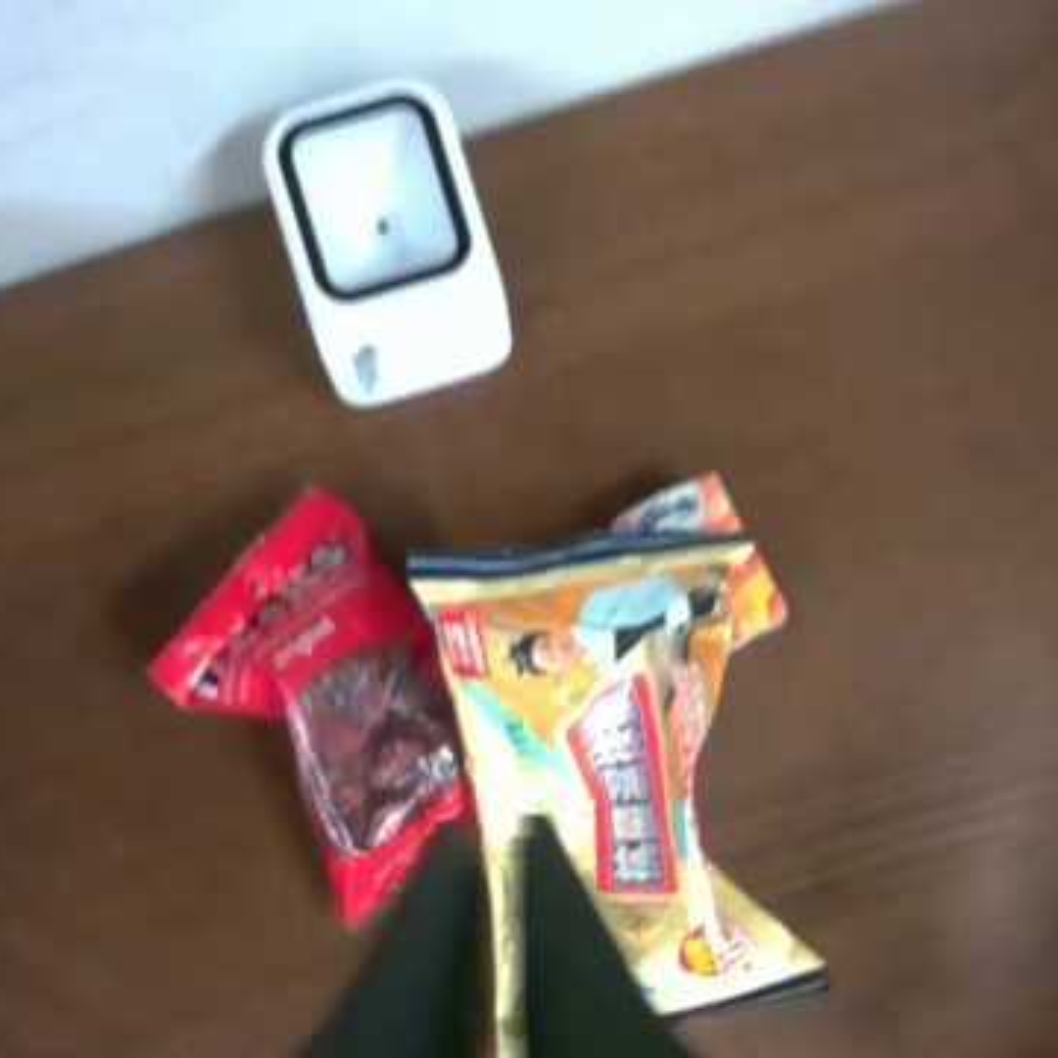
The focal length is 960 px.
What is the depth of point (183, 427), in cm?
49.0
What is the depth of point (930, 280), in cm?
49.4
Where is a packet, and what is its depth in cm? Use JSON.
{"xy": [301, 648], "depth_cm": 40.9}
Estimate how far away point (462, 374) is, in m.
0.48
